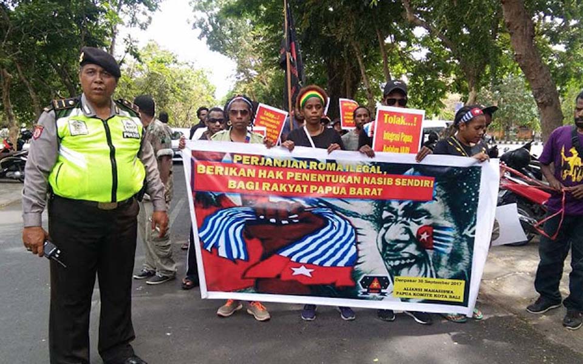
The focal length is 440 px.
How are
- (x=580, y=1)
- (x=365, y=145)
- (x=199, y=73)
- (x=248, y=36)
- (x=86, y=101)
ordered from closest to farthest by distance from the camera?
(x=86, y=101) < (x=365, y=145) < (x=580, y=1) < (x=248, y=36) < (x=199, y=73)

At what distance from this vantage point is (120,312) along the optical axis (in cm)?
282

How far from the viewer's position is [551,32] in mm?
11086

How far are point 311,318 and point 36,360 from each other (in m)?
1.95

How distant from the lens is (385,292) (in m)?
3.51

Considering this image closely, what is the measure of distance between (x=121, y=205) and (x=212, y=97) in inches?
2092

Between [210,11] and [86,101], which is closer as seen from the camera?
[86,101]

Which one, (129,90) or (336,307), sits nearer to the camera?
(336,307)

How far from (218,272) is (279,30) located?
532 inches

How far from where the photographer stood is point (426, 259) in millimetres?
3494

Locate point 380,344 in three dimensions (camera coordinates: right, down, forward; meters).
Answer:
(0.64, 1.17, 3.18)

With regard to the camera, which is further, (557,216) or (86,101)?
(557,216)

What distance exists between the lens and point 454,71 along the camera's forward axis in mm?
14539

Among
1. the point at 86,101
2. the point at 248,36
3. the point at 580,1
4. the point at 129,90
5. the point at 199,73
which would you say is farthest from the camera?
the point at 199,73

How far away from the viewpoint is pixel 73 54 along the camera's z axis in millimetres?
14469

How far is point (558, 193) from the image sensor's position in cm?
362

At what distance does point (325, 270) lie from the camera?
11.5 feet

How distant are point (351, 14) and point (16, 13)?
364 inches

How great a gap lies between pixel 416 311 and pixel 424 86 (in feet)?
45.1

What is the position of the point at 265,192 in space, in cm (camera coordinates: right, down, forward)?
(-20, 8, 340)

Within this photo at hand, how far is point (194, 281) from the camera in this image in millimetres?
4332

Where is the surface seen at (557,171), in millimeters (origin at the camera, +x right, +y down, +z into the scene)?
(2184, -87, 3639)

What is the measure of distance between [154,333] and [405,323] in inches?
76.8
